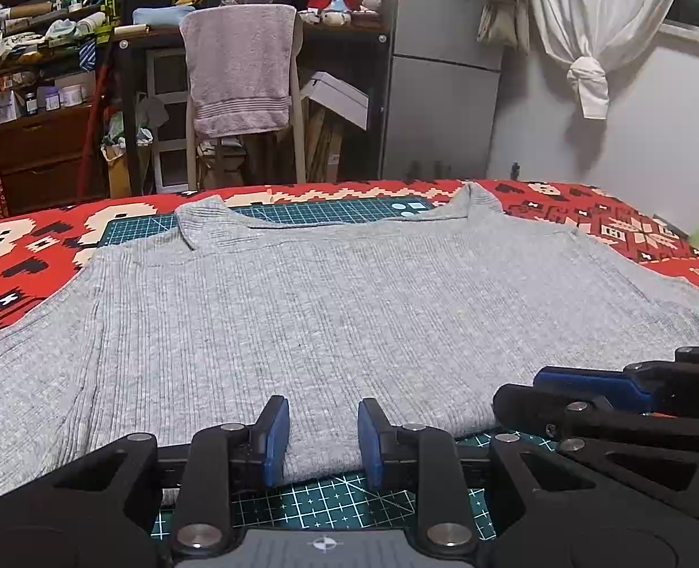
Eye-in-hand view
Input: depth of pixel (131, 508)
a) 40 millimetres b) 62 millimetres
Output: b)
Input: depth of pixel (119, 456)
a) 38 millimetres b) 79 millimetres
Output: b)
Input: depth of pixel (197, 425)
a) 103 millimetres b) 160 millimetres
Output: b)
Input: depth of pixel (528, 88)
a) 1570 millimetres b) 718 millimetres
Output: a)
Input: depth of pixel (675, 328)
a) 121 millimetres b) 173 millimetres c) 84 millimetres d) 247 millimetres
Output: d)
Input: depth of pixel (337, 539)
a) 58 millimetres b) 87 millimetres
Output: a)
